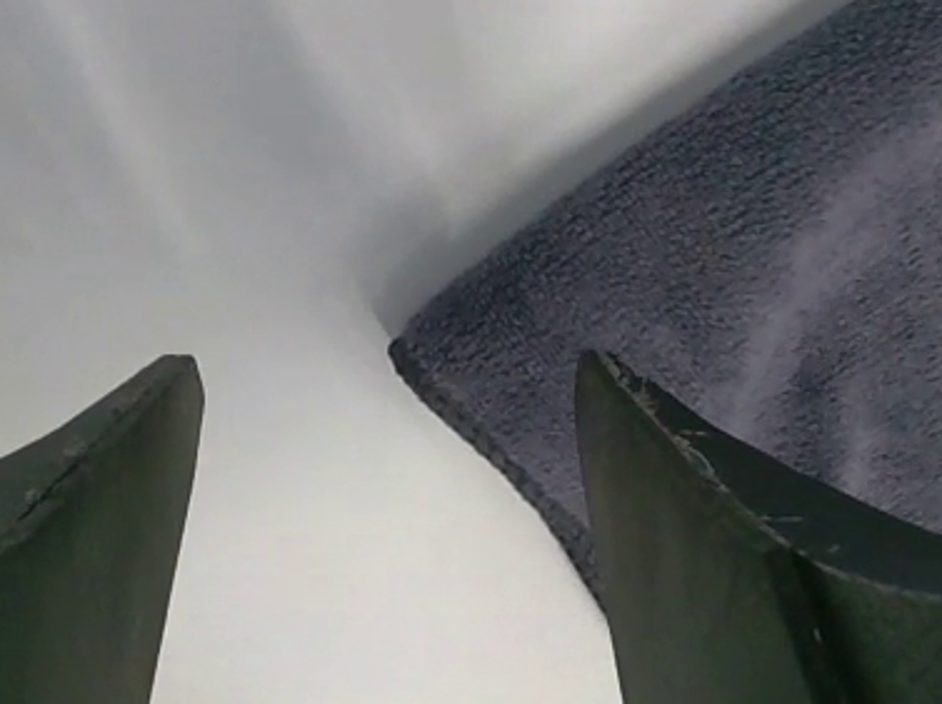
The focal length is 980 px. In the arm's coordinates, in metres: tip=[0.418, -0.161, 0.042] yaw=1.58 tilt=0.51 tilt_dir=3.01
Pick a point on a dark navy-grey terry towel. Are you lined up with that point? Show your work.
Dark navy-grey terry towel: at (900, 255)
Going straight down, the gripper lands at: (372, 299)
Error right in the image ≈ 0.098 m
Error up in the image ≈ 0.005 m
Image right, in the arm's axes = (cos(yaw), sin(yaw)) = (cos(1.58), sin(1.58)) = (-0.009, 1.000)
Image up, in the arm's axes = (-sin(yaw), cos(yaw)) = (-1.000, -0.009)
Move = error right * image right + error up * image up = 0.098 * (-0.009, 1.000) + 0.005 * (-1.000, -0.009) = (-0.006, 0.098) m
Goal = tip + move = (0.418, -0.161) + (-0.006, 0.098) = (0.412, -0.063) m
Length of the move = sqrt((-0.006)^2 + 0.098^2) = 0.098 m
Lined up (within 0.02 m)? 0.098 >= 0.02, so no
